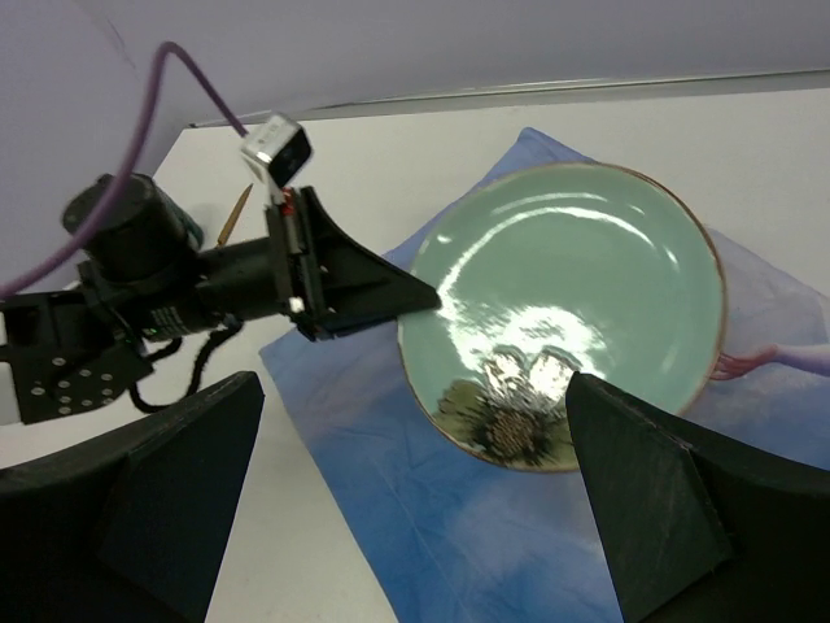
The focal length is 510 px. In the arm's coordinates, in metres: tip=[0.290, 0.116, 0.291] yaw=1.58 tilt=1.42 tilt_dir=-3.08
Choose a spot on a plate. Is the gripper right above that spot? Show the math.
Plate: at (568, 266)
Going straight down, the gripper lands at: (551, 528)
Error right in the picture ≈ 0.048 m
Error up in the picture ≈ 0.134 m
Picture right, in the arm's axes = (cos(yaw), sin(yaw)) = (cos(1.58), sin(1.58)) = (-0.009, 1.000)
Picture up, in the arm's axes = (-sin(yaw), cos(yaw)) = (-1.000, -0.009)
Move = error right × picture right + error up × picture up = 0.048 × (-0.009, 1.000) + 0.134 × (-1.000, -0.009) = (-0.134, 0.047) m
Target = tip + move = (0.290, 0.116) + (-0.134, 0.047) = (0.156, 0.163) m
Length of the move = √((-0.134)² + 0.047²) = 0.142 m
Lined up (within 0.02 m)? 0.142 ≥ 0.02, so no
